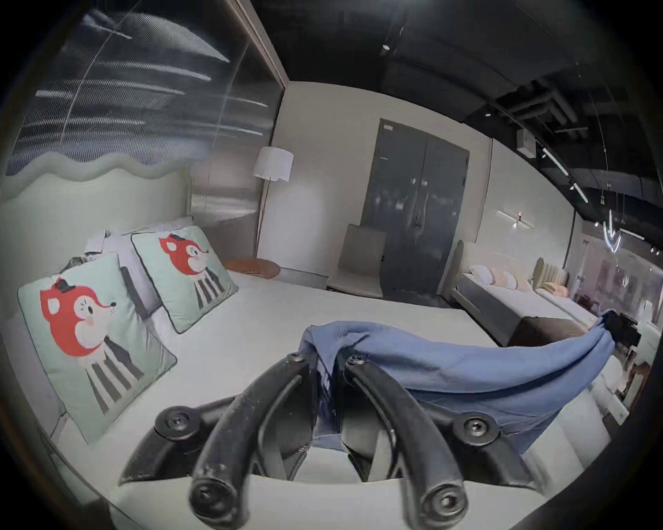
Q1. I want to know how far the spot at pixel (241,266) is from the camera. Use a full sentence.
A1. Seen from the camera, the spot at pixel (241,266) lies at a depth of 1.53 metres.

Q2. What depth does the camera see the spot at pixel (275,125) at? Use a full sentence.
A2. From where the picture was taken, the spot at pixel (275,125) is about 2.16 metres away.

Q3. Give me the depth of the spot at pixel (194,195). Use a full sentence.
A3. The distance between the lens and the spot at pixel (194,195) is 1.15 metres.

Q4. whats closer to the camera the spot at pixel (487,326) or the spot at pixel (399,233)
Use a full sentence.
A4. Comparing how far the spot at pixel (487,326) and the spot at pixel (399,233) are from the camera, the nearer is the spot at pixel (487,326).

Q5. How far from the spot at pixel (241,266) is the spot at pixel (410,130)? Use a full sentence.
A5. The real-world distance between the spot at pixel (410,130) and the spot at pixel (241,266) is approximately 2.67 metres.

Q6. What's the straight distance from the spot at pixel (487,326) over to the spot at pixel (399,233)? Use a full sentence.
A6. distance from the spot at pixel (487,326) to the spot at pixel (399,233) is roughly 1.65 metres

